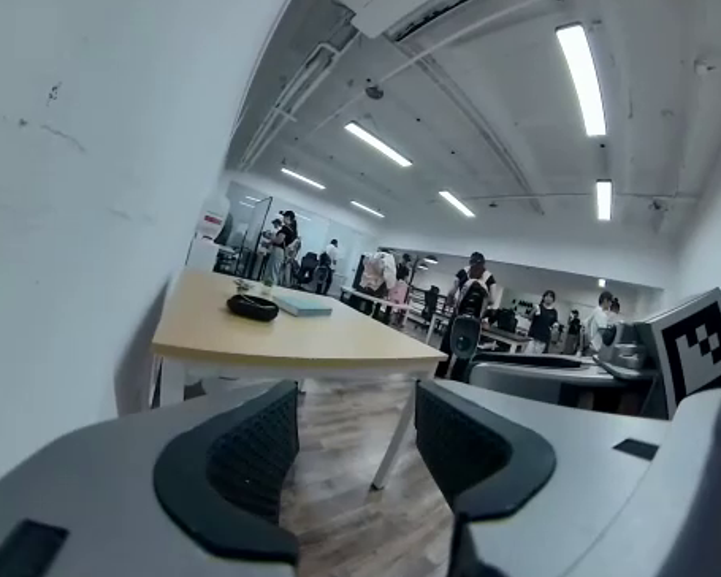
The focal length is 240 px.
Depth to point (488, 148), please.
3.47m
Depth to the distant table leg at (395, 444), please.
1.06m
Depth to point (414, 224), please.
5.52m
